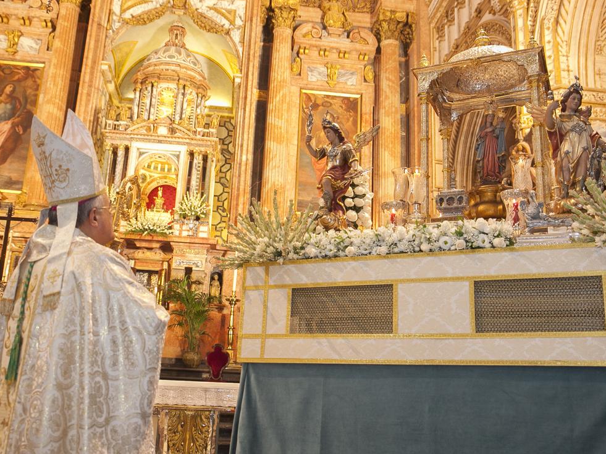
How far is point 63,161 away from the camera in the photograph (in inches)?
116

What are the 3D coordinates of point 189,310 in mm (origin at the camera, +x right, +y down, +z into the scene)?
(-1931, 1423, 10096)

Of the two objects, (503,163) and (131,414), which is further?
(503,163)

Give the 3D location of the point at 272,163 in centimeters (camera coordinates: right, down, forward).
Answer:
(-62, -130, 1208)

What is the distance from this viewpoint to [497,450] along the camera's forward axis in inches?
129

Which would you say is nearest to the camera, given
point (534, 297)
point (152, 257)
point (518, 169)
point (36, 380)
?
point (36, 380)

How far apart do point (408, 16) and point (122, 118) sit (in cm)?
753

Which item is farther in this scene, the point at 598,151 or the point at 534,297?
the point at 598,151

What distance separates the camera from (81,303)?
275 centimetres

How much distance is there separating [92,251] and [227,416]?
3851mm

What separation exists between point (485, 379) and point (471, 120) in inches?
368

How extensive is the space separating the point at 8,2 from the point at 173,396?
1175 cm

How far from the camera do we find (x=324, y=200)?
518cm

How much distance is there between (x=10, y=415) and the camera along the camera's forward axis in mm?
2697

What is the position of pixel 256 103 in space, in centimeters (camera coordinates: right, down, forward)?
(-101, -266, 1281)

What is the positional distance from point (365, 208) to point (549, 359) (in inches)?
97.4

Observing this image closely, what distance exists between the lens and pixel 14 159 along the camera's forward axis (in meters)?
12.1

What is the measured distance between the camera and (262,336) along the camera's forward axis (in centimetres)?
406

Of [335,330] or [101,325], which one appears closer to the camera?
[101,325]

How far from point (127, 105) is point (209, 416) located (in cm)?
1337

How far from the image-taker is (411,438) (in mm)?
3453

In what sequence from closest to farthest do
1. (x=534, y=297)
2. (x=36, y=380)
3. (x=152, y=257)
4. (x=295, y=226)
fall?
(x=36, y=380) → (x=534, y=297) → (x=295, y=226) → (x=152, y=257)

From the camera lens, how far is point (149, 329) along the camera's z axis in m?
2.78
